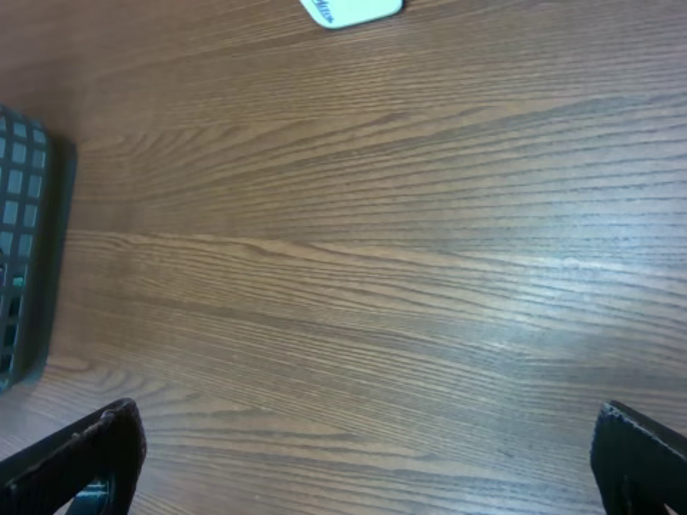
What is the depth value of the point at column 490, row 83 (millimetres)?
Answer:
370 millimeters
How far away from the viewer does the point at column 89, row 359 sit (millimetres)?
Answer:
582 millimeters
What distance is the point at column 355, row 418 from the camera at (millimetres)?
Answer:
401 millimeters
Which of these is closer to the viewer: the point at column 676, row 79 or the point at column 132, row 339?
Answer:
the point at column 676, row 79
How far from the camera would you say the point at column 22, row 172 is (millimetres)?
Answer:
561 millimeters
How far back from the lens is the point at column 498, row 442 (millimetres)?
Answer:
342 millimeters
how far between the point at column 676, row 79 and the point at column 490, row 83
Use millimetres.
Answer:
129 millimeters
